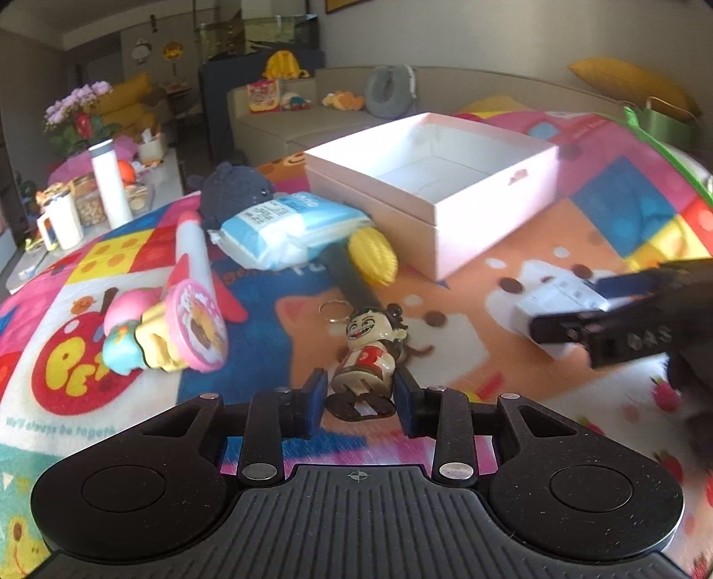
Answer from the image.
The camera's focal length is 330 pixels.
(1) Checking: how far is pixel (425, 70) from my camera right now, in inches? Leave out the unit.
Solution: 48.1
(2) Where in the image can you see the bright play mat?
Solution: (526, 250)
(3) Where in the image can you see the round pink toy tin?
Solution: (198, 327)
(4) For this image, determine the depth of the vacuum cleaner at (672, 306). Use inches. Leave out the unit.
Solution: not visible
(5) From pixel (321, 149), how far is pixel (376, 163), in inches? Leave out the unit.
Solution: 3.1
